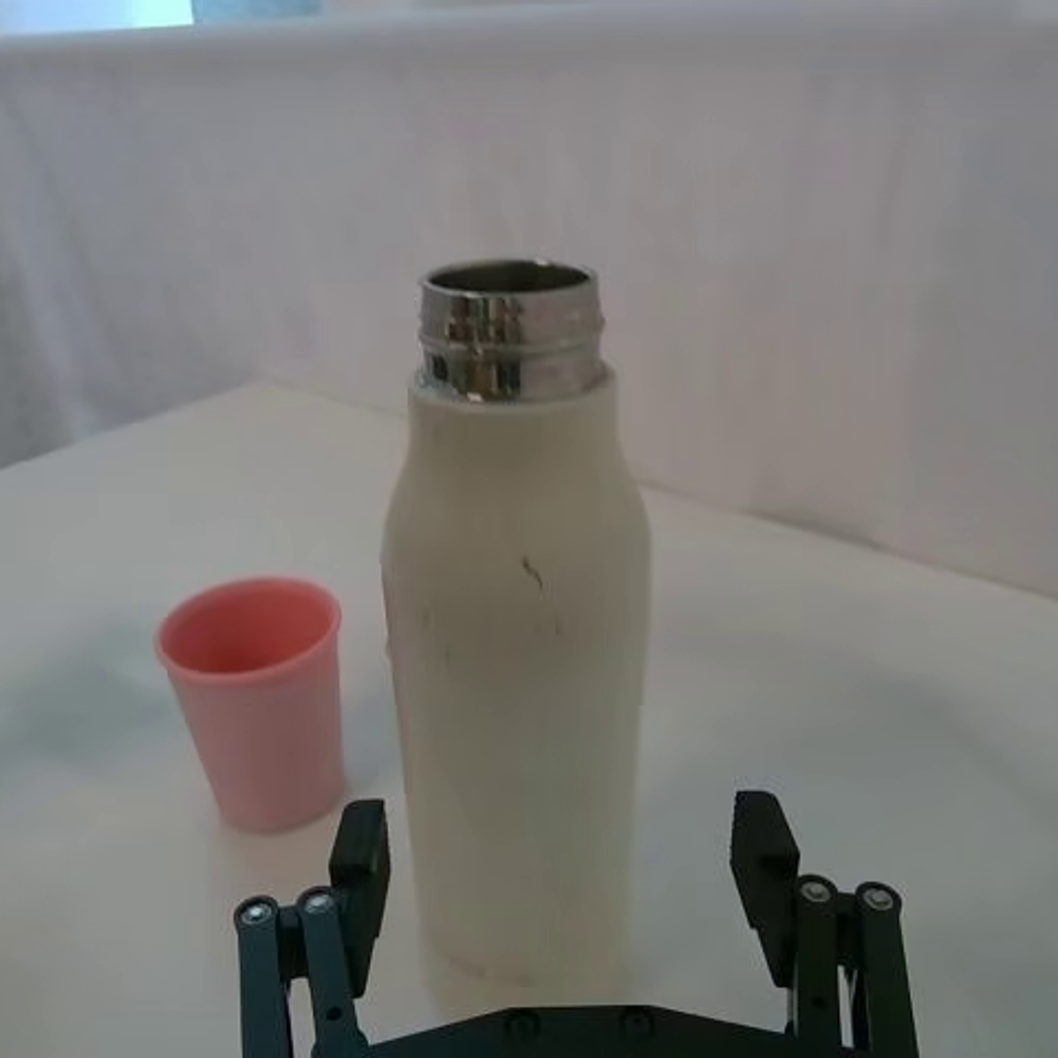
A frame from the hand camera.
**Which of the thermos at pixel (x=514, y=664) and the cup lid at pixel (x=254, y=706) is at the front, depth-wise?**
The thermos.

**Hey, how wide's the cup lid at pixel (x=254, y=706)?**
0.057 meters.

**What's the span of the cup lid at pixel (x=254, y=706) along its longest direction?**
0.099 meters.

